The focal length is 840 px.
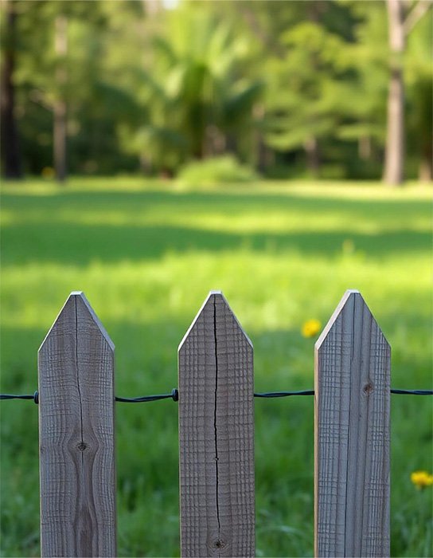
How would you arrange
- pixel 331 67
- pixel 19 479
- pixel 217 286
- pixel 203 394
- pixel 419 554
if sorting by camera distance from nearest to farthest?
1. pixel 203 394
2. pixel 419 554
3. pixel 19 479
4. pixel 217 286
5. pixel 331 67

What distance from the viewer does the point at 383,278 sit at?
688 centimetres

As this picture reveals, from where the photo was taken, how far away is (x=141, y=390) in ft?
12.8

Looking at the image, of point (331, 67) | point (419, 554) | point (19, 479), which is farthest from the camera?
point (331, 67)

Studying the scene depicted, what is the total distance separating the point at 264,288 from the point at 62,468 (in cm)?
473

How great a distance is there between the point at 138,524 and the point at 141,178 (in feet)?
98.2

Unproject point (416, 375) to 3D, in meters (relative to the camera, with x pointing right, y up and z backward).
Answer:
(0.99, -0.47, -4.14)

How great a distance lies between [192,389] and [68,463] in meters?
0.29

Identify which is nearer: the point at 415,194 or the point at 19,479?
the point at 19,479

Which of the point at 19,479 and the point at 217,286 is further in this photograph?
the point at 217,286

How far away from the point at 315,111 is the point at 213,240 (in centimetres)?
2548

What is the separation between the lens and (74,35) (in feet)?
107

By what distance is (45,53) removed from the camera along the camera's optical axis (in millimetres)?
24234

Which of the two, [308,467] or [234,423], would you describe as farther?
[308,467]

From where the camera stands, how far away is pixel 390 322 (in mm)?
5246

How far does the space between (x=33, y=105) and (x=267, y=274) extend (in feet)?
91.0

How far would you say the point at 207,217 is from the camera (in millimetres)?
12352

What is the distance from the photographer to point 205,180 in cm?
2478

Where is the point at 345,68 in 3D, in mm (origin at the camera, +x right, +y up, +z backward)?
(5145, 8427, -33531)

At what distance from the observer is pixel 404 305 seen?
5.83 m

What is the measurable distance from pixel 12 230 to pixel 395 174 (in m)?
17.1

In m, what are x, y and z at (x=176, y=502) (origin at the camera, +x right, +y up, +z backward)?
(-0.14, -0.77, -2.87)

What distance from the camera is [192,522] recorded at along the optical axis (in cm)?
168
